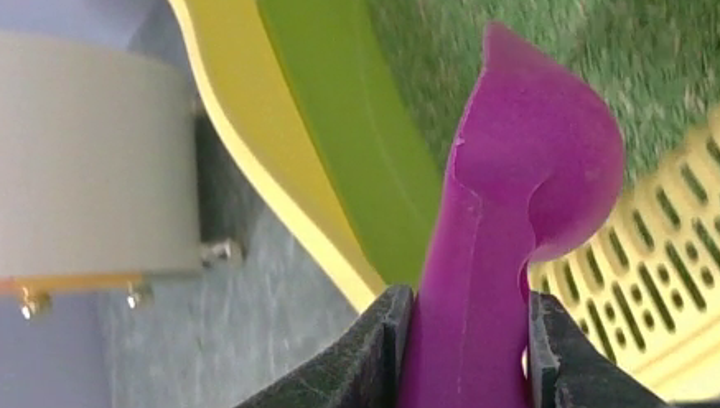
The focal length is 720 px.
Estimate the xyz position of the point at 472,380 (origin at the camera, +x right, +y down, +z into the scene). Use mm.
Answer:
(18, 28, 111)

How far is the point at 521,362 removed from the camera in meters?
0.114

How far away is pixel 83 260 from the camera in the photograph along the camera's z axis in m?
0.525

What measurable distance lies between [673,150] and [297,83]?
23.6 centimetres

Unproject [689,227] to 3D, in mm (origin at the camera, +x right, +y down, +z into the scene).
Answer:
(104, 7, 212)

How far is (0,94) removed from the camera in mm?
523

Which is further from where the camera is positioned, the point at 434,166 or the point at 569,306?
the point at 434,166

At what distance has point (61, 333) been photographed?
915 mm

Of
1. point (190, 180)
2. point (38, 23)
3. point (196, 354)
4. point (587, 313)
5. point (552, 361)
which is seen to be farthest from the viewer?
point (38, 23)

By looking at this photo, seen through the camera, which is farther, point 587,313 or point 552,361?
point 587,313

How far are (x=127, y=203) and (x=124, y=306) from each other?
334mm

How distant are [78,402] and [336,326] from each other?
19.46 inches

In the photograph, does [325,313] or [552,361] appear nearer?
[552,361]

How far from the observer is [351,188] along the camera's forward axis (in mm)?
379

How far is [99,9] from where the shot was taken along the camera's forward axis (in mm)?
789

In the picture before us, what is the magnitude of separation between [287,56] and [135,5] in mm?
430

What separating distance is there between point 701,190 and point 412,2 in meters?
0.243

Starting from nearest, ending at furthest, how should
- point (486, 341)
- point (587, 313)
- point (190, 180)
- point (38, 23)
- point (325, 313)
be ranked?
point (486, 341), point (587, 313), point (325, 313), point (190, 180), point (38, 23)

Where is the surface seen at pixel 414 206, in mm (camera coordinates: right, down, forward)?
(30, 1, 390)

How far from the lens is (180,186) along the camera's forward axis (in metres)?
0.599

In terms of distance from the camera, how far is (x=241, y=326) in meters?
0.640

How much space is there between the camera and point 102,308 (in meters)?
0.913

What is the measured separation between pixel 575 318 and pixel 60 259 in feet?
1.256
